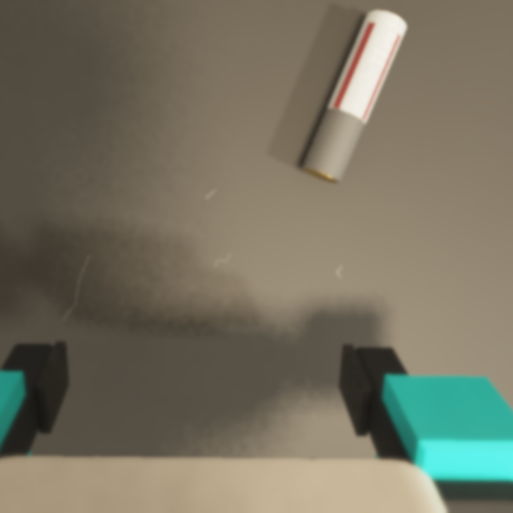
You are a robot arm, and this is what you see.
<question>Where do I need to move, side to side and up and down, to be pointing at the battery seen at (354, 96) in inches? Roughly is fine.</question>
<answer>Jog 1 inch to the right and 2 inches up.</answer>
<question>Please find the distance between point (309, 111) and the gripper's fingertips. In inches, please. Roughly is fine.</question>
<answer>I estimate 3 inches.</answer>
<question>Suppose you drive the end effector forward by 3 inches. Would you still come up short of the battery seen at (354, 96)? (Y/N)</question>
<answer>N</answer>
